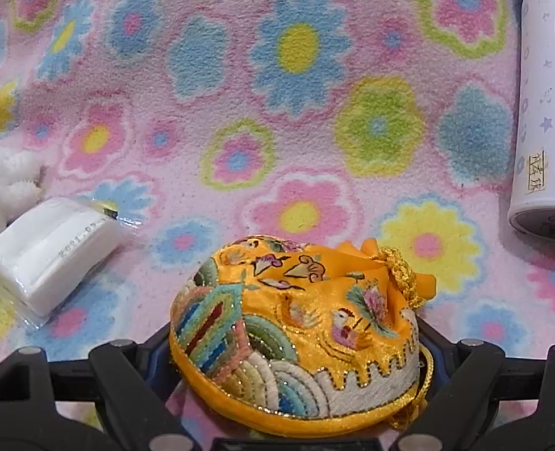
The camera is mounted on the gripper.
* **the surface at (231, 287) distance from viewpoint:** 10.5 centimetres
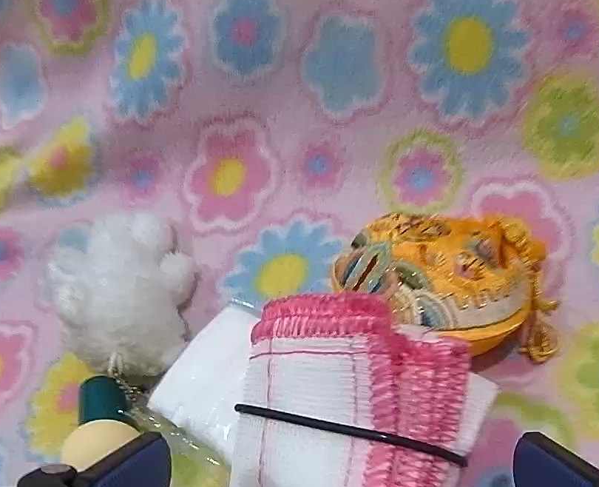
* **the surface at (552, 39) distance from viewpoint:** 25.0 centimetres
